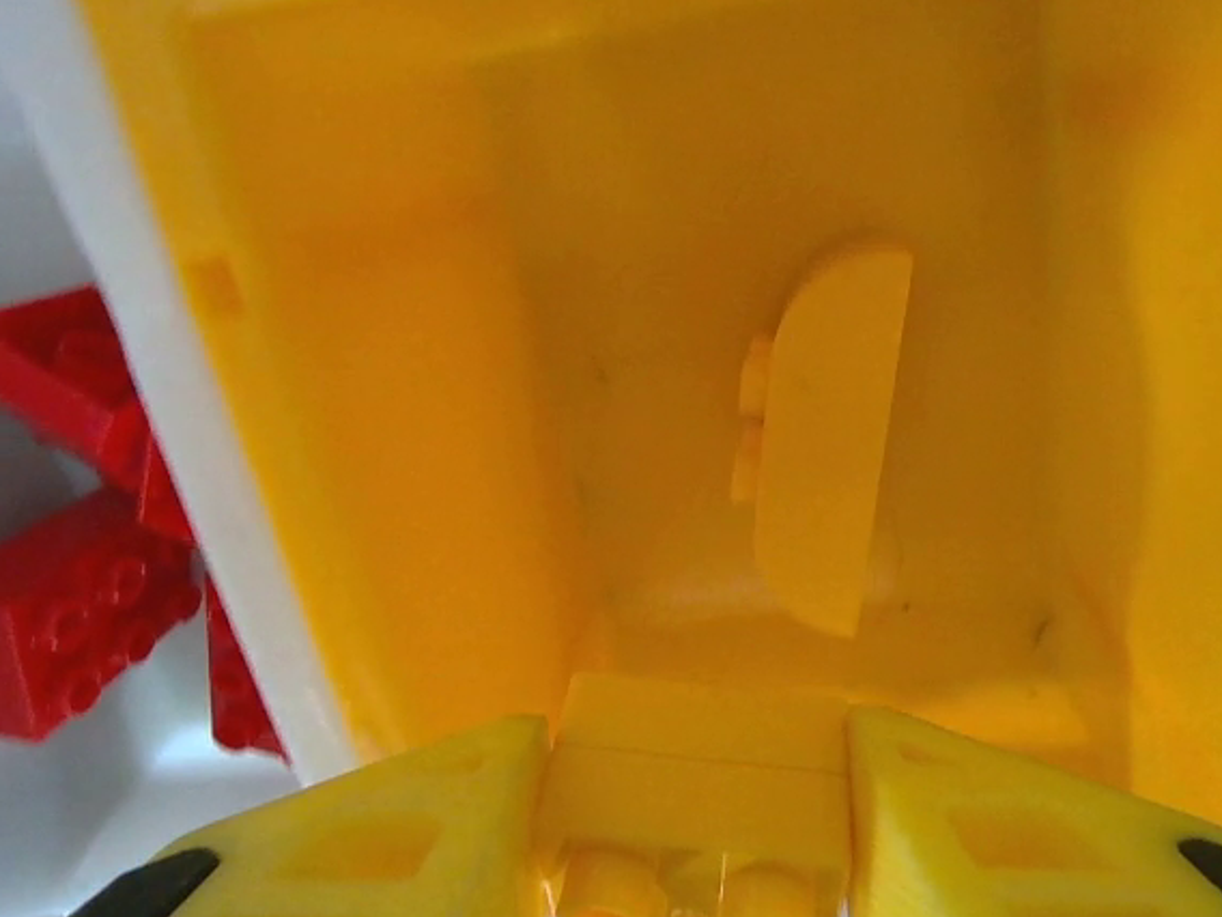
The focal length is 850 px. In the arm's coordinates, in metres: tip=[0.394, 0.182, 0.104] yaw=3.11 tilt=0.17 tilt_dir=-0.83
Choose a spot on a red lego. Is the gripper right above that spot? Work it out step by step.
Red lego: at (95, 588)
Going straight down, the gripper lands at: (689, 759)
Error right in the picture ≈ -0.128 m
Error up in the picture ≈ -0.019 m (as if seen from straight overhead; perspective puts the point's pixel above the landing spot)
Picture right, in the arm's axes = (cos(yaw), sin(yaw)) = (cos(3.11), sin(3.11)) = (-1.000, 0.032)
Picture up, in the arm's axes = (-sin(yaw), cos(yaw)) = (-0.032, -1.000)
Move = error right × picture right + error up × picture up = -0.128 × (-1.000, 0.032) + (-0.019) × (-0.032, -1.000) = (0.129, 0.015) m
Goal = tip + move = (0.394, 0.182) + (0.129, 0.015) = (0.523, 0.197) m
Length of the move = √(0.129² + 0.015²) = 0.130 m
Lined up (within 0.02 m)? 0.130 ≥ 0.02, so no
